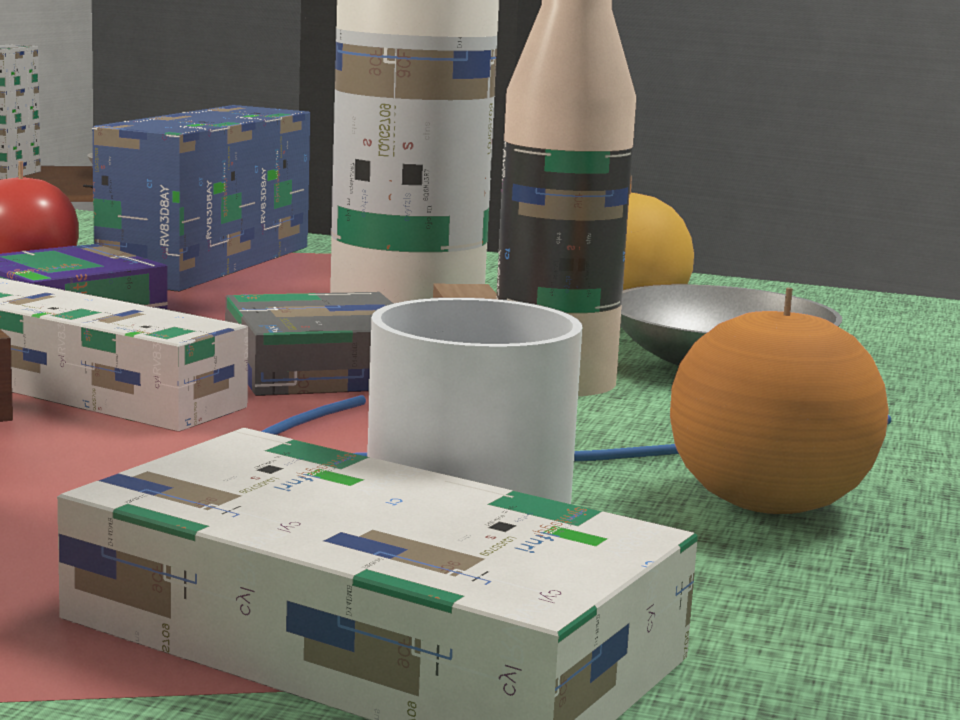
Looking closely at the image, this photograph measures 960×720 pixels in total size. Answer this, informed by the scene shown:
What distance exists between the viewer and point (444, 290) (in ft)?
2.718

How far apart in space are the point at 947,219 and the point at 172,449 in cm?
265.3

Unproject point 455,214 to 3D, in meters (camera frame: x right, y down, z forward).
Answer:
(-0.013, -0.079, 0.873)

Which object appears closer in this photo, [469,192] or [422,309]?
[422,309]

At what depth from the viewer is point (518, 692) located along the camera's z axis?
0.403m

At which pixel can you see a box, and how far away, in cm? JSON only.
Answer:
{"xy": [203, 189], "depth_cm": 94.2}

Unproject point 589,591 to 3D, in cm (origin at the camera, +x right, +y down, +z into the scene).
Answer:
(2.9, 6.0, 42.1)

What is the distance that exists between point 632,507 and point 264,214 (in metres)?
0.478

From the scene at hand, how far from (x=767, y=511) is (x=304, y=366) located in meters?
0.236

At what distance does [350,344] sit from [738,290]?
0.248 meters

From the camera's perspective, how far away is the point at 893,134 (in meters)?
3.099

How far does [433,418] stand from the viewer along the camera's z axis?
0.514m

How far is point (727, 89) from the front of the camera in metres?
3.249

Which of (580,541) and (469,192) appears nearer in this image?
(580,541)

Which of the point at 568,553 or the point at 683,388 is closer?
the point at 568,553

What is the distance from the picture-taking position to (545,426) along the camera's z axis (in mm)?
522

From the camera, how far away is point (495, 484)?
0.518 meters

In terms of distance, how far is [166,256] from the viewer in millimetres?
929
